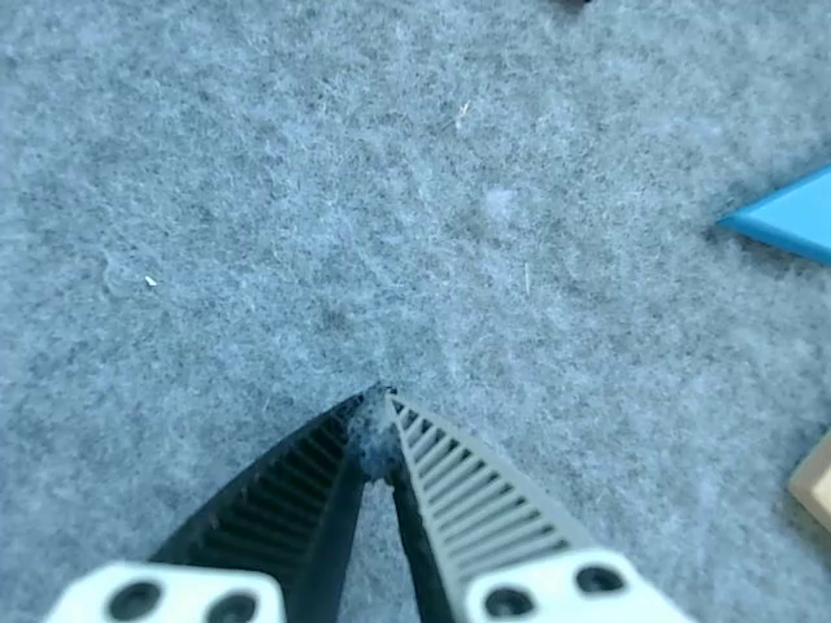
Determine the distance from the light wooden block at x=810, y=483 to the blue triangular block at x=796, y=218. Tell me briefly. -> Looks like 59 millimeters.
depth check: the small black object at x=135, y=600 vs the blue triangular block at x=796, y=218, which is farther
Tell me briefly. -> The blue triangular block, by depth.
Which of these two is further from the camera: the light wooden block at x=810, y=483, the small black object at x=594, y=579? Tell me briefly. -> Probably the light wooden block.
